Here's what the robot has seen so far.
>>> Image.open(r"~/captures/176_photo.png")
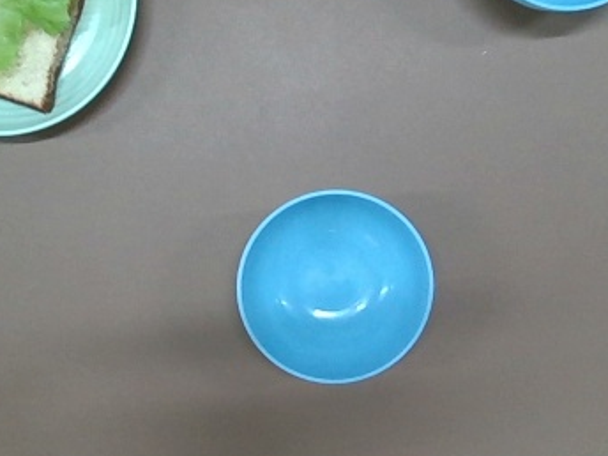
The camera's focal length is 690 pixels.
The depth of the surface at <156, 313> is 51.8 cm.
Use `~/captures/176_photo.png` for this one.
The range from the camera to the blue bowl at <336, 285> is 51.0 cm.
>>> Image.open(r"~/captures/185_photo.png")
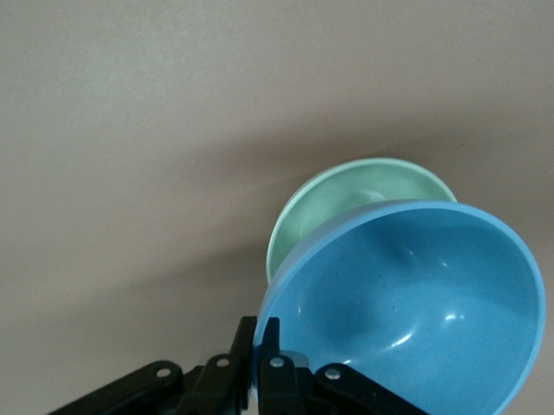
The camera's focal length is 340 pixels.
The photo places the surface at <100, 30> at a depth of 21.0 cm.
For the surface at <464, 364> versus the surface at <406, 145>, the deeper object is the surface at <406, 145>.
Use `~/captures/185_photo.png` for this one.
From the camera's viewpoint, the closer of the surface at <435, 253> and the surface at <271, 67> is the surface at <435, 253>.
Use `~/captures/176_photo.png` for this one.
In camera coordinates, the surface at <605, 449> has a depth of 53.7 cm.
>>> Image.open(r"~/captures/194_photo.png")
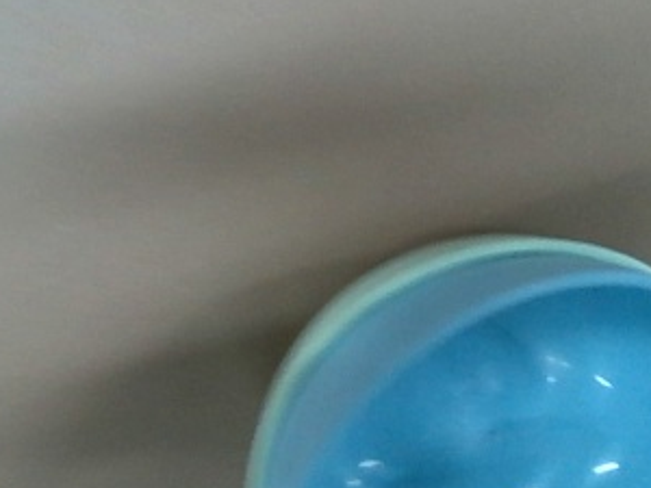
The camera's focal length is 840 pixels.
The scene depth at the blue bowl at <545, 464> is 26.1 cm.
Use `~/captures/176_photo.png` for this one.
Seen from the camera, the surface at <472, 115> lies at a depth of 51.5 cm.
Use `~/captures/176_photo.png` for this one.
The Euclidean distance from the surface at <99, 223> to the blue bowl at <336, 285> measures 18.3 cm.
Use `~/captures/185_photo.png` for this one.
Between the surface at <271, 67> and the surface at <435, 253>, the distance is 15.8 cm.
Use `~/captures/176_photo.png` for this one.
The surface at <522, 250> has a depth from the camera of 52.4 cm.
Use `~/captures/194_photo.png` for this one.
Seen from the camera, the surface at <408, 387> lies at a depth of 25.6 cm.
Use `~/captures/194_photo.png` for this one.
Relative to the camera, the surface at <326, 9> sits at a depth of 23.5 cm.
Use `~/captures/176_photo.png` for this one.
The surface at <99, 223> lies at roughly 51.2 cm from the camera.
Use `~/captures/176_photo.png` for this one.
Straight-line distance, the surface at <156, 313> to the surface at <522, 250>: 28.3 cm.
